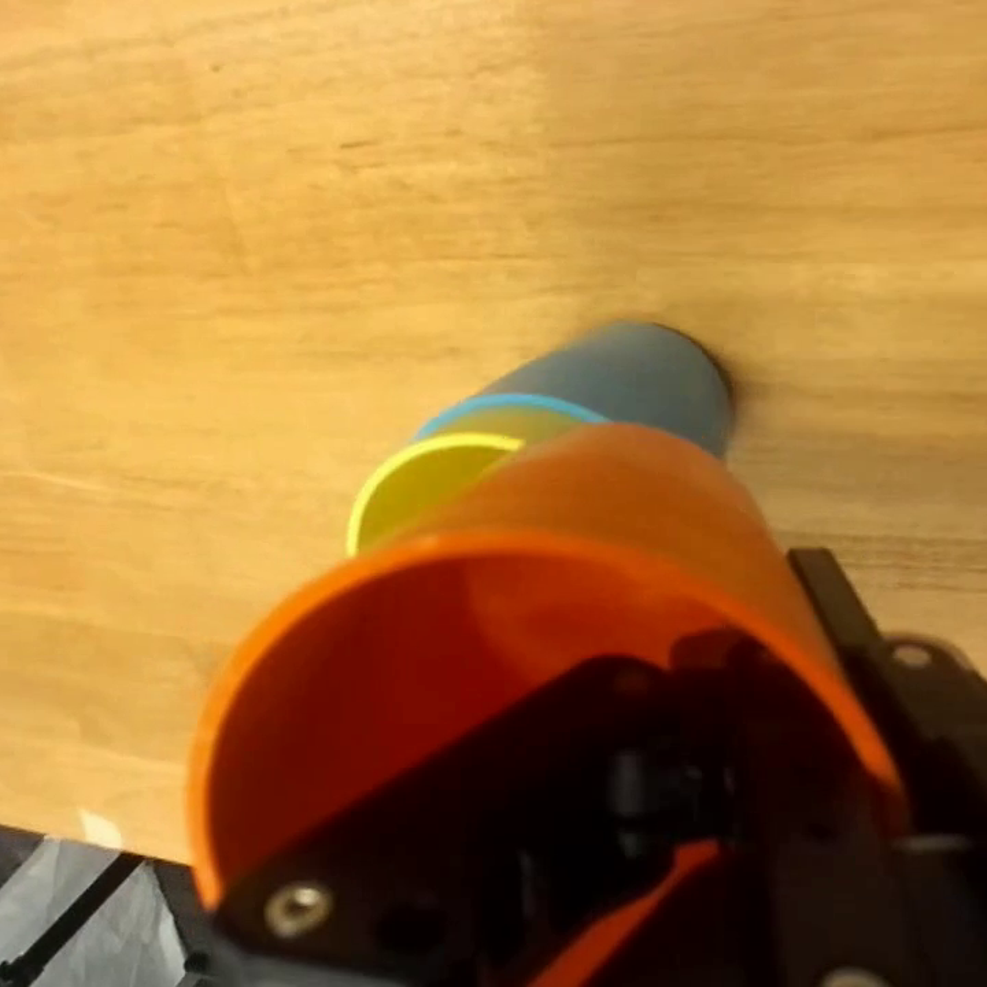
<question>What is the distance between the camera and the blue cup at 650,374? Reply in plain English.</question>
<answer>It's roughly 9.5 inches from the lens.</answer>
